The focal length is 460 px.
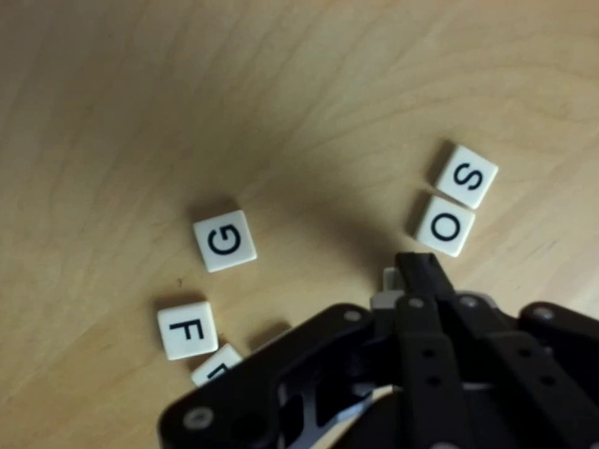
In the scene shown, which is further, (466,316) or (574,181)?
(574,181)

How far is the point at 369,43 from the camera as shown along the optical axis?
0.165 metres

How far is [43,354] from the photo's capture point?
173 mm

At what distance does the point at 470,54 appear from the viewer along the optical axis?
16.7 cm

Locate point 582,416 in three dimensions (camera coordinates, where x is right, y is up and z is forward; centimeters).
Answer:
(4.7, -3.2, 7.3)

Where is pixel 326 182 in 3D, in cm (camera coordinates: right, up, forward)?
(1.0, 1.6, 17.0)

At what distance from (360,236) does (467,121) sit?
59 mm

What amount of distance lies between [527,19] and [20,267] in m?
0.205

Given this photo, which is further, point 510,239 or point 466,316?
point 510,239

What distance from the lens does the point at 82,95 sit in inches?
6.50

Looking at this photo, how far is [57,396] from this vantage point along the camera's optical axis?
0.175m

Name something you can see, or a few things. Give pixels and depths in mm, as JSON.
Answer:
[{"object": "table", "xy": [283, 93], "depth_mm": 167}, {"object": "little letter tiles", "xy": [225, 242], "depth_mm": 166}]

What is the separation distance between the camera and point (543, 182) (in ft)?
0.565

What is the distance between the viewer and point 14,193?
6.60 inches

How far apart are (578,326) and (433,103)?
0.309 ft

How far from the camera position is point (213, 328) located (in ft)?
0.558

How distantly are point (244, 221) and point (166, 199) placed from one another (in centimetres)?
2.9
